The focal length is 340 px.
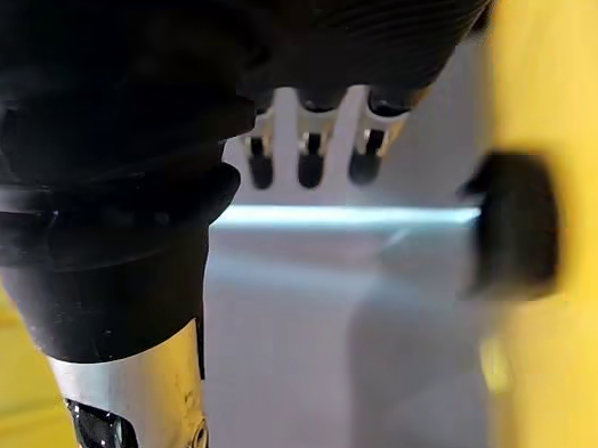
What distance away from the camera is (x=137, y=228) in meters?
0.058

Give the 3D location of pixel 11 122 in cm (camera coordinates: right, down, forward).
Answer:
(-3.9, -1.4, 4.4)

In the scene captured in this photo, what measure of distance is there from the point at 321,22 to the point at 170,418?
0.318 feet

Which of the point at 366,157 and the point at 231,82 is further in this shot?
the point at 366,157

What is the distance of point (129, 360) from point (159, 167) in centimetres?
4.8

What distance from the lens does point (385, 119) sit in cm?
11.6

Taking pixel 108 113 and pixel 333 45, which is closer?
pixel 108 113

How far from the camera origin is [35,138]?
45 millimetres

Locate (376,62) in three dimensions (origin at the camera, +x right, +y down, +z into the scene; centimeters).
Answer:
(1.7, -3.6, 8.0)

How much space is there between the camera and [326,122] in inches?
5.65

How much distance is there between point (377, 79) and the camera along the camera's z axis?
0.085 m

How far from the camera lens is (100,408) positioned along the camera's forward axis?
78 mm

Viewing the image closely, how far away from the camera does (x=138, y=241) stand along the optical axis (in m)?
0.058

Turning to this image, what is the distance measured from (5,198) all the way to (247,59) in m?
0.050

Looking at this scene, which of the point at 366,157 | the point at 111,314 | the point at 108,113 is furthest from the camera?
the point at 366,157

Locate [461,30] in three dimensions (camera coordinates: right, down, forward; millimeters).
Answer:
(31, -38, 71)

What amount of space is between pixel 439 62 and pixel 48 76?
0.249 ft

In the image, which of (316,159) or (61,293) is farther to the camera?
(316,159)

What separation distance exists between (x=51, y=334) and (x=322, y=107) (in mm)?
94

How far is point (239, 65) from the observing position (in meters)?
0.066

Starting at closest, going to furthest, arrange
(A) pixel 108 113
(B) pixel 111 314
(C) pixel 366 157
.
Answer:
(A) pixel 108 113 < (B) pixel 111 314 < (C) pixel 366 157

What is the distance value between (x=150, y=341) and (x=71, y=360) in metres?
0.017

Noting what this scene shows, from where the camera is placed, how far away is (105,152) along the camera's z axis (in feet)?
0.158
